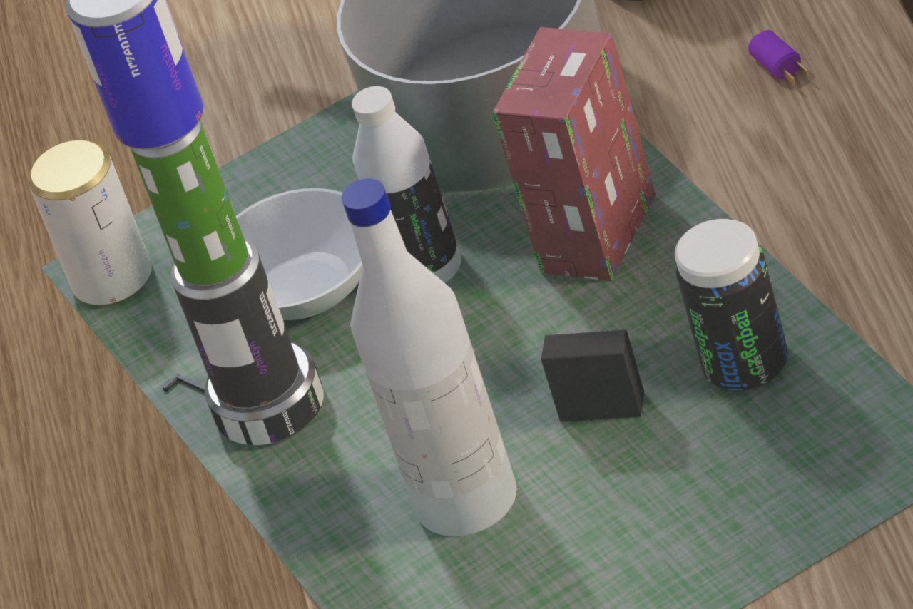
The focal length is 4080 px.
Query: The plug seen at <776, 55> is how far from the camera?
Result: 3.19m
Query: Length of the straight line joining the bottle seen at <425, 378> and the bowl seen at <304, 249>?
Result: 0.39m
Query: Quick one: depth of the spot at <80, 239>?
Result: 3.14m
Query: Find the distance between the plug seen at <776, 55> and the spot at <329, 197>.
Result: 0.37m
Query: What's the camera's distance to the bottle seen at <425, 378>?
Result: 2.81m
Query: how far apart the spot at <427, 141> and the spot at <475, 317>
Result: 0.16m
